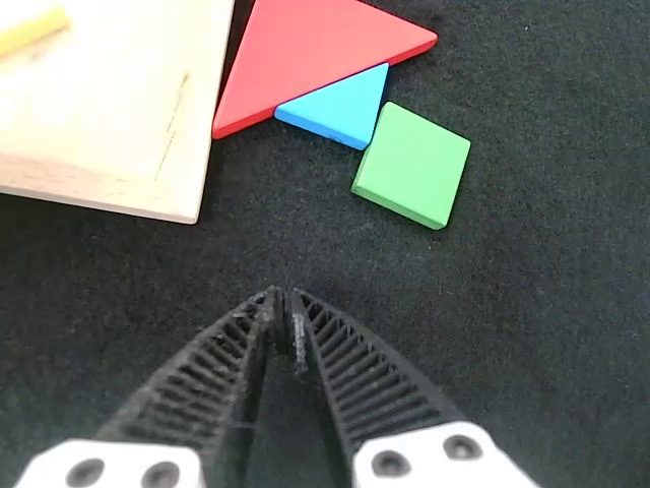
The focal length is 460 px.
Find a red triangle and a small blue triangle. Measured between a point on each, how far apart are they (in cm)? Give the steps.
Red triangle: pixel (316, 52), depth ≈ 16.8 cm
Small blue triangle: pixel (340, 107), depth ≈ 16.5 cm
Difference across the image ≈ 2.2 cm
Depth difference = 16.8 − 16.5 = 0.3 cm
Total distance = √(difference across the image² + depth difference²) = √(2.2² + 0.3²) = 2.2 cm
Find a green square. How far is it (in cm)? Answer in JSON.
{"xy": [411, 166], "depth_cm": 16.4}
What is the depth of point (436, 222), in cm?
16.2
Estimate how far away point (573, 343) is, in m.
0.173
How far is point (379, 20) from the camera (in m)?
0.177
